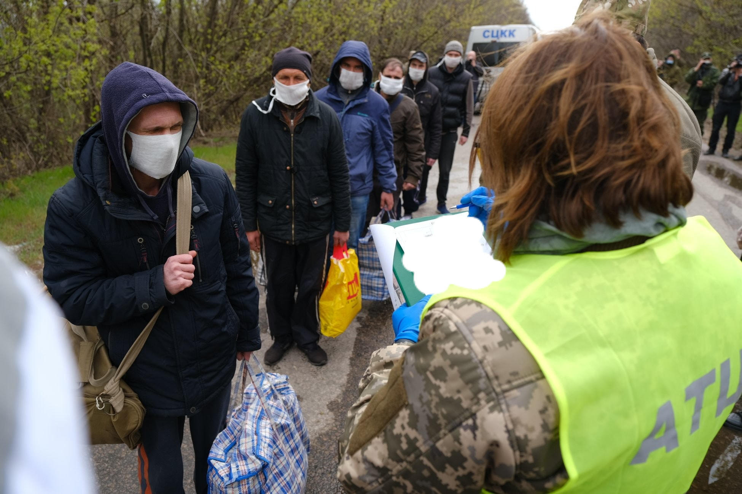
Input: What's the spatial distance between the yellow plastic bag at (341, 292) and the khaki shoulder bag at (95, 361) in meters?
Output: approx. 1.45 metres
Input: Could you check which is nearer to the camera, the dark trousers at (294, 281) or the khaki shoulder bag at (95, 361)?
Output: the khaki shoulder bag
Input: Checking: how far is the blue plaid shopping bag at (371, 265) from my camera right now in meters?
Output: approx. 3.68 metres
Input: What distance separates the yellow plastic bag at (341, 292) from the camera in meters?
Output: approx. 3.25 metres
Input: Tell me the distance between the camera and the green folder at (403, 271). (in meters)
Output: approx. 1.85 metres
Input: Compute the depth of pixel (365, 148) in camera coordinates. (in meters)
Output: approx. 3.60 metres
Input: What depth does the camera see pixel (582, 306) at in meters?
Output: approx. 1.29 metres
